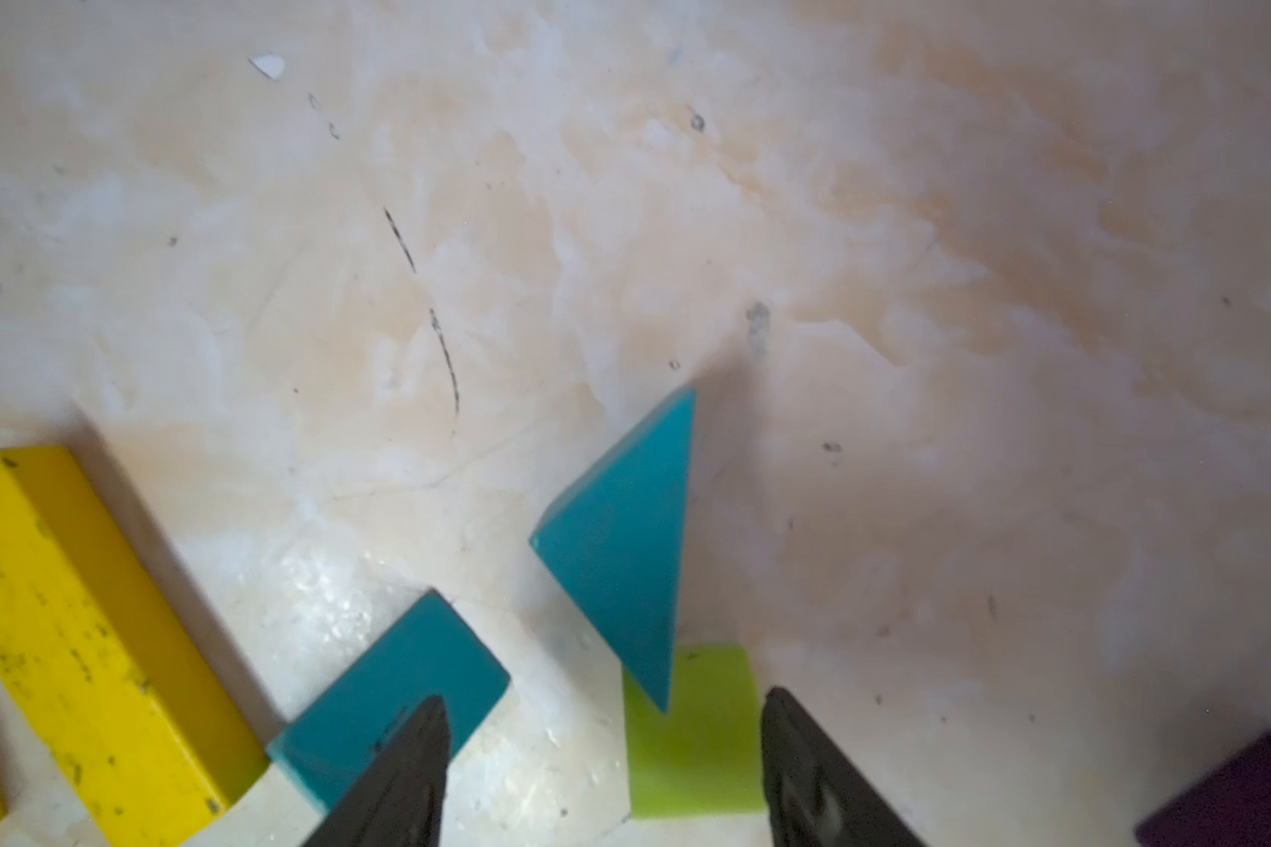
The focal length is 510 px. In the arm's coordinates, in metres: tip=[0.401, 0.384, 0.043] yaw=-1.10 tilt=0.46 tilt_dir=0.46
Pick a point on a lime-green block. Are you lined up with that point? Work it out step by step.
Lime-green block: at (700, 735)
Going straight down, the gripper lands at: (599, 668)
Gap right in the picture ≈ 0.021 m
Gap up in the picture ≈ -0.005 m
Picture right, in the arm's axes = (cos(yaw), sin(yaw)) = (cos(-1.10), sin(-1.10)) = (0.454, -0.891)
Picture up, in the arm's axes = (-sin(yaw), cos(yaw)) = (0.891, 0.454)
Move = gap right × picture right + gap up × picture up = 0.021 × (0.454, -0.891) + (-0.005) × (0.891, 0.454) = (0.005, -0.021) m
New position = tip + move = (0.401, 0.384) + (0.005, -0.021) = (0.406, 0.363) m
Length of the move = √(0.005² + (-0.021)²) = 0.022 m
Lined up (within 0.02 m)? 0.022 ≥ 0.02, so no
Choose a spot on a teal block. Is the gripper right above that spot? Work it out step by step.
Teal block: at (395, 698)
Going straight down, the gripper lands at: (599, 668)
Gap right in the picture ≈ -0.045 m
Gap up in the picture ≈ 0.000 m
Picture right, in the arm's axes = (cos(yaw), sin(yaw)) = (cos(-1.10), sin(-1.10)) = (0.454, -0.891)
Picture up, in the arm's axes = (-sin(yaw), cos(yaw)) = (0.891, 0.454)
Move = gap right × picture right + gap up × picture up = -0.045 × (0.454, -0.891) + 0.000 × (0.891, 0.454) = (-0.020, 0.040) m
New position = tip + move = (0.401, 0.384) + (-0.020, 0.040) = (0.381, 0.424) m
Length of the move = √((-0.020)² + 0.040²) = 0.045 m
Lined up (within 0.02 m)? 0.045 ≥ 0.02, so no
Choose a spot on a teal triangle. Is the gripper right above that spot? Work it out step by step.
Teal triangle: at (621, 547)
Going straight down, the gripper lands at: (599, 668)
Gap right in the picture ≈ 0.004 m
Gap up in the picture ≈ 0.034 m
Picture right, in the arm's axes = (cos(yaw), sin(yaw)) = (cos(-1.10), sin(-1.10)) = (0.454, -0.891)
Picture up, in the arm's axes = (-sin(yaw), cos(yaw)) = (0.891, 0.454)
Move = gap right × picture right + gap up × picture up = 0.004 × (0.454, -0.891) + 0.034 × (0.891, 0.454) = (0.032, 0.012) m
New position = tip + move = (0.401, 0.384) + (0.032, 0.012) = (0.433, 0.396) m
Length of the move = √(0.032² + 0.012²) = 0.034 m
Lined up (within 0.02 m)? 0.034 ≥ 0.02, so no
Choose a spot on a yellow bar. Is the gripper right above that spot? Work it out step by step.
Yellow bar: at (75, 641)
Going straight down, the gripper lands at: (599, 668)
Gap right in the picture ≈ -0.115 m
Gap up in the picture ≈ 0.010 m
Picture right, in the arm's axes = (cos(yaw), sin(yaw)) = (cos(-1.10), sin(-1.10)) = (0.454, -0.891)
Picture up, in the arm's axes = (-sin(yaw), cos(yaw)) = (0.891, 0.454)
Move = gap right × picture right + gap up × picture up = -0.115 × (0.454, -0.891) + 0.010 × (0.891, 0.454) = (-0.043, 0.107) m
New position = tip + move = (0.401, 0.384) + (-0.043, 0.107) = (0.358, 0.491) m
Length of the move = √((-0.043)² + 0.107²) = 0.115 m
Lined up (within 0.02 m)? 0.115 ≥ 0.02, so no
